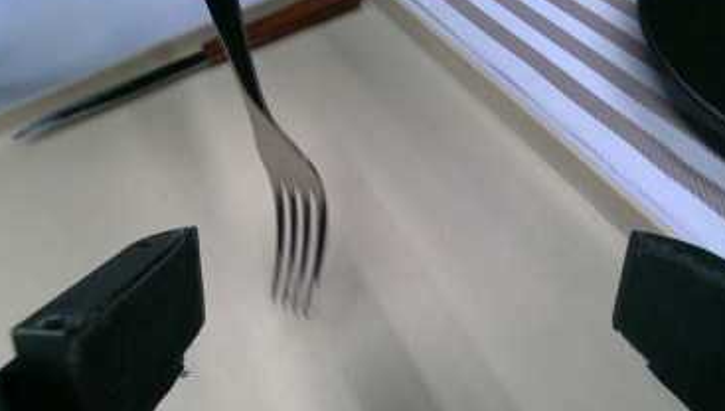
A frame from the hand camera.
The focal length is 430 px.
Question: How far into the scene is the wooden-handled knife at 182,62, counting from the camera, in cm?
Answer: Estimated at 24.7 cm.

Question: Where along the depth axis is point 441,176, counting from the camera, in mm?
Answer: The depth is 185 mm.

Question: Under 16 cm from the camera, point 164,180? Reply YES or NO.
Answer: NO.

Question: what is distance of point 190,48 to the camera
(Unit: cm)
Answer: About 25.1 cm from the camera.

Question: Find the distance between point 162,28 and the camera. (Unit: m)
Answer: Around 0.277 m.

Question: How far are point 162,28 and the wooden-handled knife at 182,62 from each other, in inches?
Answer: About 2.0 in.

